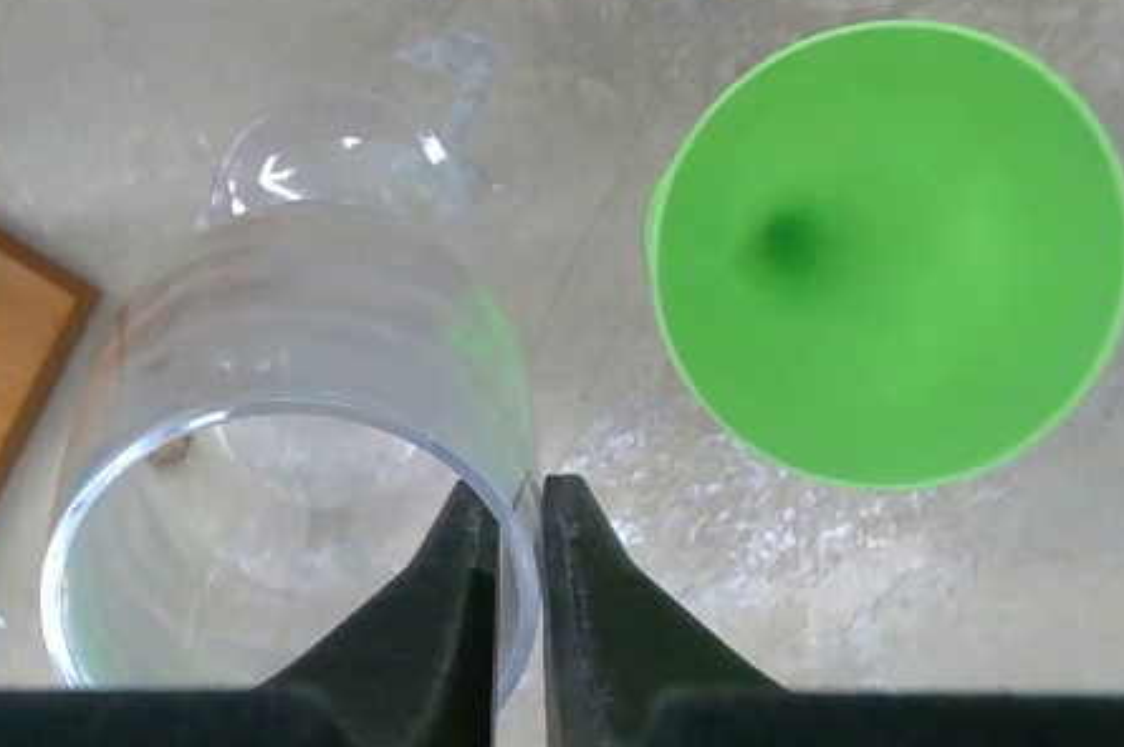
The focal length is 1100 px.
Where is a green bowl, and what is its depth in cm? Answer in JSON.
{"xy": [887, 215], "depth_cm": 27.2}
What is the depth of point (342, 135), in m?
0.360
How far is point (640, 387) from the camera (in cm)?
36.7
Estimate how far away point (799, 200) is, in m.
0.292
